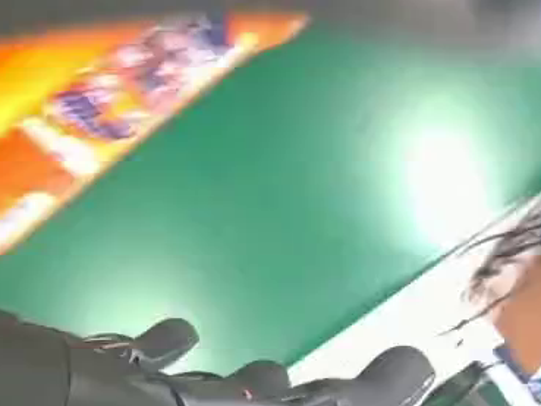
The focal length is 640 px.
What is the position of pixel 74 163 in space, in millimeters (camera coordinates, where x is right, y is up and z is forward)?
(-86, 17, 278)

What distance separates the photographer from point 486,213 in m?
0.73

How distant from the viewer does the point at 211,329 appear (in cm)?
59.1

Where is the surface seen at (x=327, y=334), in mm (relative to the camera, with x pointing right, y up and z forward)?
(65, -151, 722)

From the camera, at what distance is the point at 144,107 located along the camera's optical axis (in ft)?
0.93

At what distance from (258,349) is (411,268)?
19.4 centimetres

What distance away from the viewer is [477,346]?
1.07 m

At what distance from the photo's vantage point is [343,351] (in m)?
0.78

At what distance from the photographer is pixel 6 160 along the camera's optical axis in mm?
265

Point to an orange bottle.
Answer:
(43, 137)

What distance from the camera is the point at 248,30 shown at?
290 mm

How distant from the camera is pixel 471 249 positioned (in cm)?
78.6
